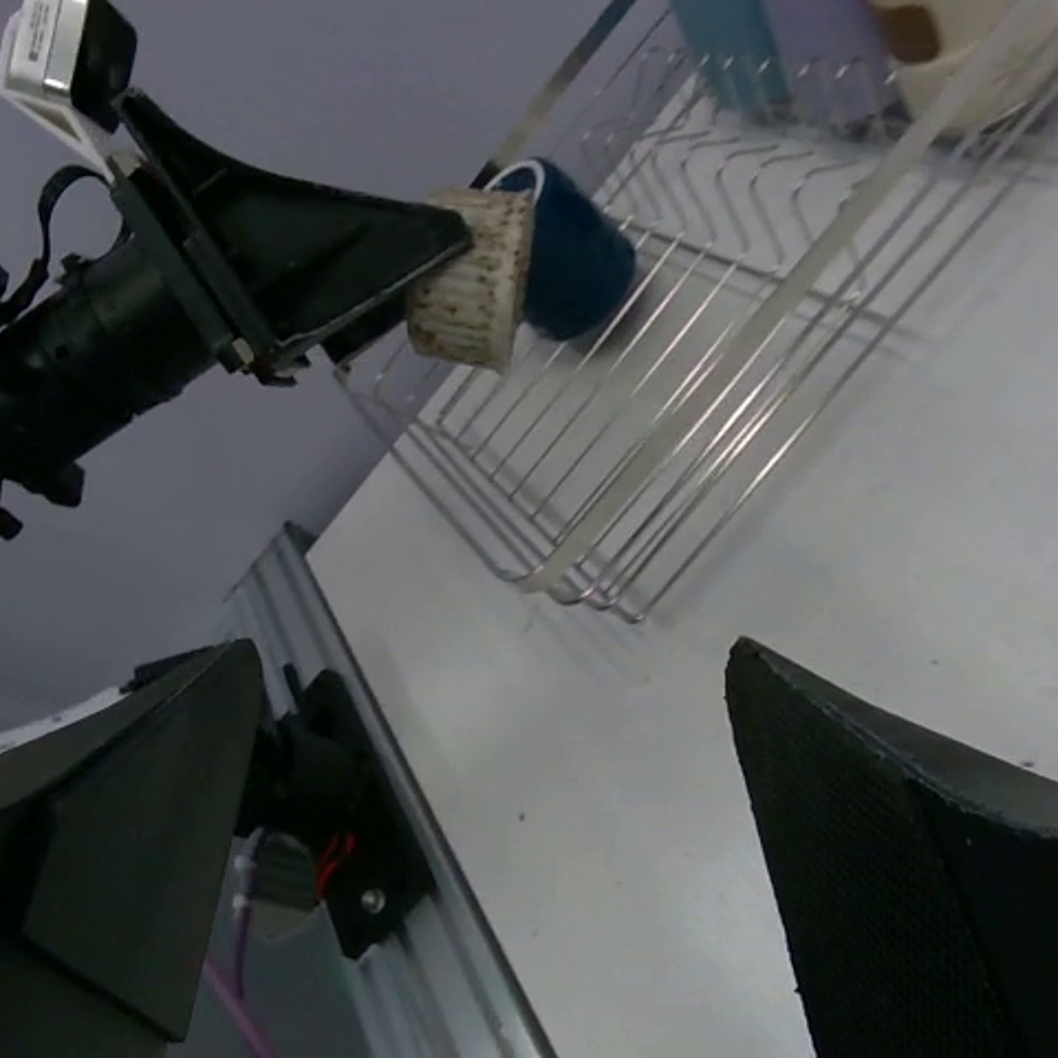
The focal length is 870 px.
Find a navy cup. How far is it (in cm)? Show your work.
Position in the image: (571, 247)
Endpoints: (544, 156), (592, 328)
Size in pixels = √((592 − 544)² + (328 − 156)²) = 179 px
Real size ≈ 10.8 cm
Distance from the camera = focal length × real size / size in pixels = 870 × 10.8 / 179 = 52.5 cm
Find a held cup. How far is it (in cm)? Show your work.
Position in the image: (474, 276)
Endpoints: (455, 363), (480, 193)
Size in pixels = √((480 − 455)² + (363 − 193)²) = 172 px
Real size ≈ 6.2 cm
Distance from the camera = focal length × real size / size in pixels = 870 × 6.2 / 172 = 31.4 cm
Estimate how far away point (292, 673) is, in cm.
63.7
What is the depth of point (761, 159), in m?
0.573
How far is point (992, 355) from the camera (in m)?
0.399
